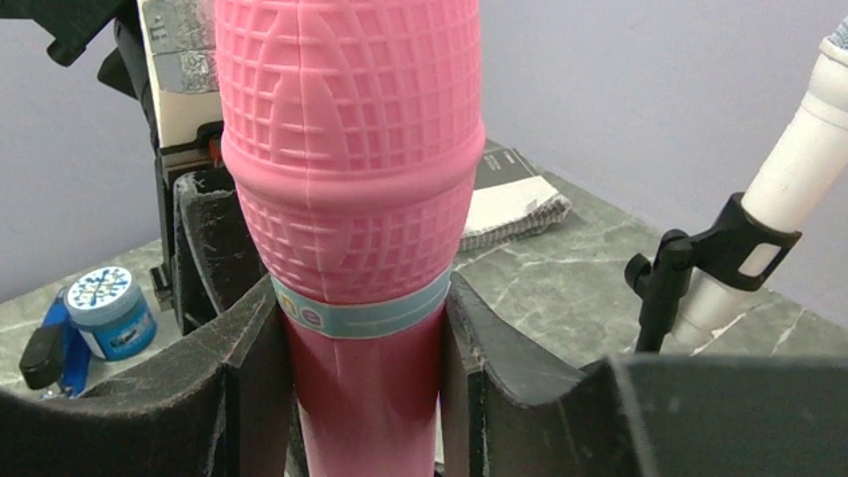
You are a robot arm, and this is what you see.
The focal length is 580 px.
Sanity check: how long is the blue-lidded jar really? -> 88 millimetres.
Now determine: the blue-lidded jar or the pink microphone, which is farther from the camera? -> The blue-lidded jar.
